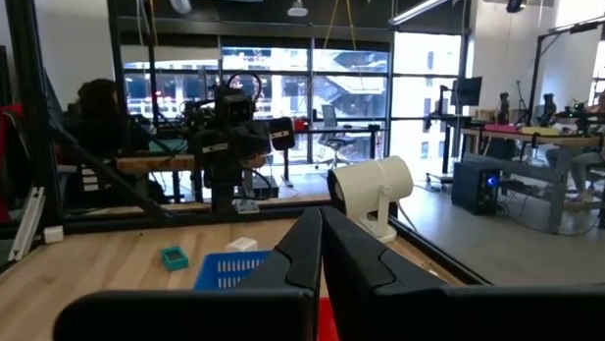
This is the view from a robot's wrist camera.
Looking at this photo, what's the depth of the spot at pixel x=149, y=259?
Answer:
0.57 m
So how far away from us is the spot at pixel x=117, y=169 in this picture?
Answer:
1.61 m
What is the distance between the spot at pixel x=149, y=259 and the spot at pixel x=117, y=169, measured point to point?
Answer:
1.26 m
